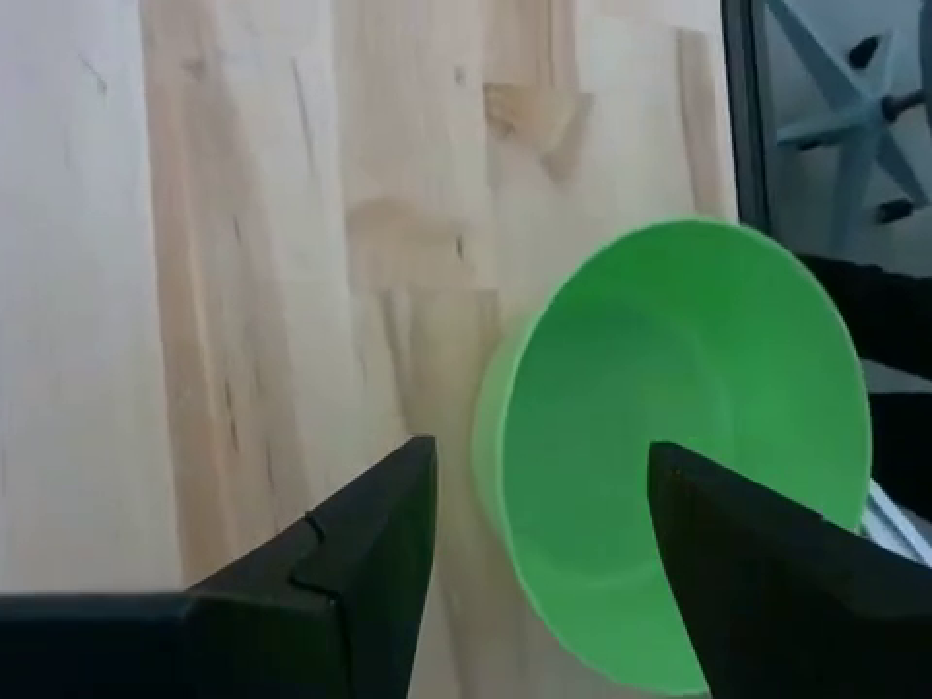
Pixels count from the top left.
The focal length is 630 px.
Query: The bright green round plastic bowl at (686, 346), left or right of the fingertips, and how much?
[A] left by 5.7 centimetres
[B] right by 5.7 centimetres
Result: [B]
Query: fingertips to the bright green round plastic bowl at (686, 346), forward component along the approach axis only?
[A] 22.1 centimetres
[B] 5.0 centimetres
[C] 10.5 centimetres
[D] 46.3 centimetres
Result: [C]
